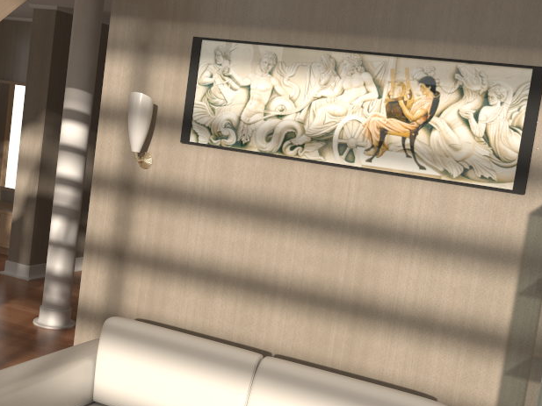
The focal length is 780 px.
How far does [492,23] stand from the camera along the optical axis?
10.0ft

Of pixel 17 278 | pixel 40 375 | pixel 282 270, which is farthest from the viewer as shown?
pixel 17 278

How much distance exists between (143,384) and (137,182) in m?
1.01

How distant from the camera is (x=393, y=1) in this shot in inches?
126

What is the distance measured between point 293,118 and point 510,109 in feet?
2.94

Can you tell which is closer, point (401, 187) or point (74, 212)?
point (401, 187)

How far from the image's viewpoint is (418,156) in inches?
125

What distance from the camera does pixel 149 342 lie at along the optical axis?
3205 millimetres

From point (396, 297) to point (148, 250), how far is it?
47.6 inches

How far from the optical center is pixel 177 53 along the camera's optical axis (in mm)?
3605

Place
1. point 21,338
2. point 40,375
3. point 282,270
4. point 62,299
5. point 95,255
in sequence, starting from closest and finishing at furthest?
point 40,375, point 282,270, point 95,255, point 21,338, point 62,299

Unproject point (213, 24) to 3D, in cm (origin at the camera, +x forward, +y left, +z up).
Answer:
(353, 26, 81)

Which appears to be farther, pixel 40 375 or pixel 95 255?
pixel 95 255

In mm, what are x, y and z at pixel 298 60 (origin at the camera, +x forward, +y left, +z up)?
(3358, -117, 613)

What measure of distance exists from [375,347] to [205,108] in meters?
1.30

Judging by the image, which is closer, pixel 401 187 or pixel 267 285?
pixel 401 187

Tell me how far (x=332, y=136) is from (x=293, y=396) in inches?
43.1

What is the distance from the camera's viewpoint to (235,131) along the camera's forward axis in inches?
137

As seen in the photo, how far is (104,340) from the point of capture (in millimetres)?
3277

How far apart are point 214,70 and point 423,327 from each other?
1450mm

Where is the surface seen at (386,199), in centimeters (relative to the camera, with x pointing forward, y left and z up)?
(324, -48, 1)

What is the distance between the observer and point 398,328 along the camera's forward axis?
3.25 metres

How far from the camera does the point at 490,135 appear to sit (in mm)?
3058
